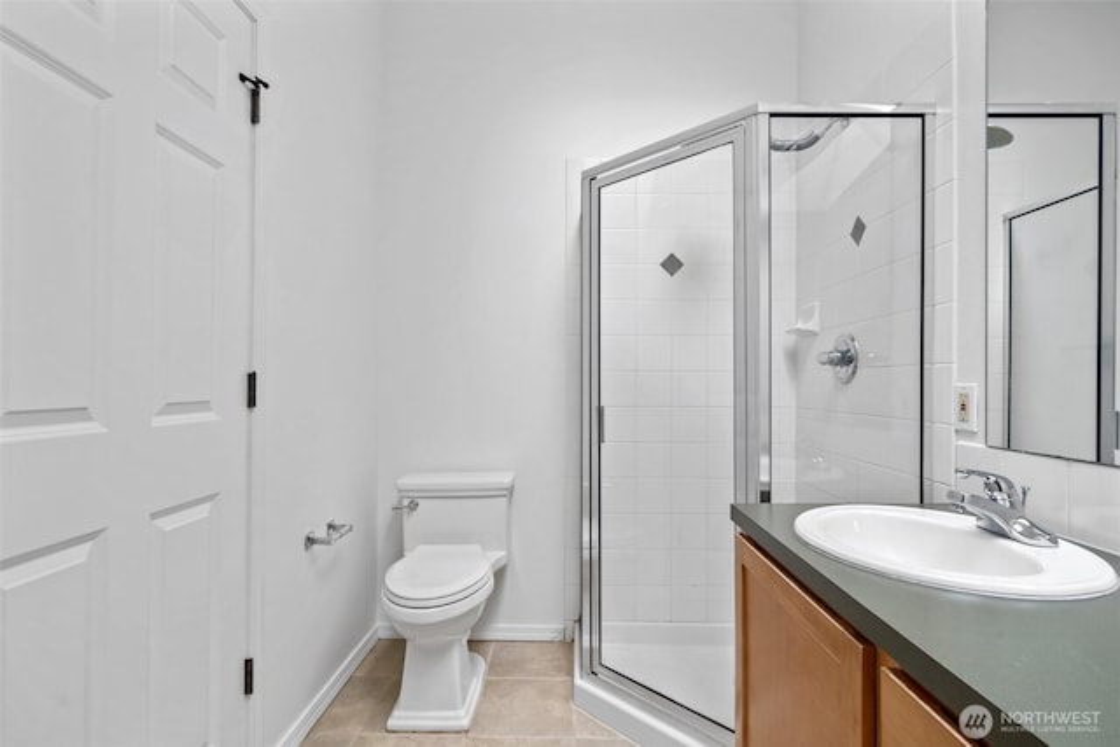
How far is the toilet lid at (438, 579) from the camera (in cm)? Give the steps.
Edges: (384, 576), (492, 573)
Real span ≈ 37.1 cm
Apparent span = √((492 - 384)² + (576 - 573)²) = 108 px
Focal length ≈ 510 px
Distance from the camera = focal length · real span / apparent span = 510 · 37.1 / 108 = 175.2 cm
